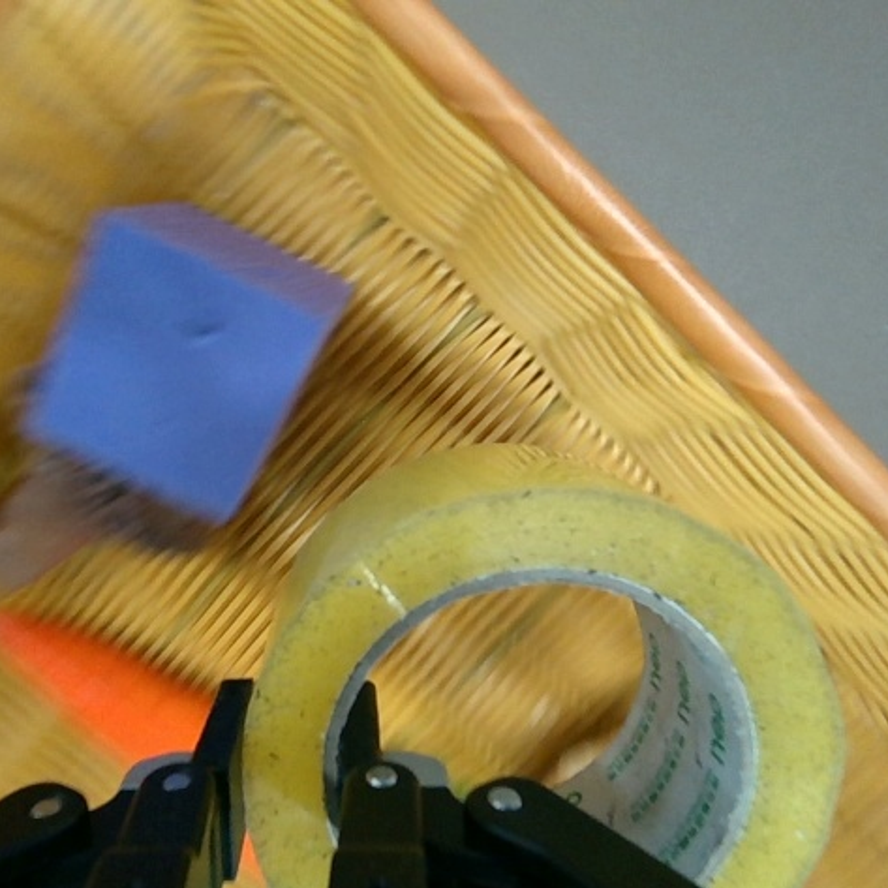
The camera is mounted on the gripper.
If the photo were cut vertically halfway between the purple cube at (194, 333) and the yellowish tape roll, would the yellowish tape roll be on the left or right piece?
Answer:
right
Scrolling through this picture from its lower end, which of the yellowish tape roll or the purple cube at (194, 333) do you come across first?
Answer:
the yellowish tape roll
Which way, leftward or rightward in the camera's view, must the yellowish tape roll be slid to knock into the purple cube at (194, 333)?
Answer:
leftward
After mirroring the image left-to-right, which would appear higher, the yellowish tape roll or the purple cube at (194, 333)?
Answer:
the purple cube
